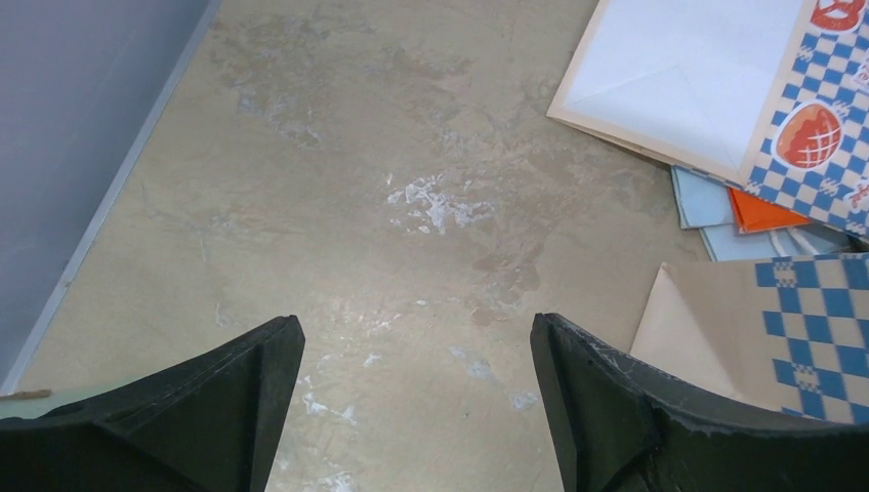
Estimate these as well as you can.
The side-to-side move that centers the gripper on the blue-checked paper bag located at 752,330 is 17.1 centimeters to the right.
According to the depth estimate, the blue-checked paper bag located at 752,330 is 22.8 centimeters from the camera.
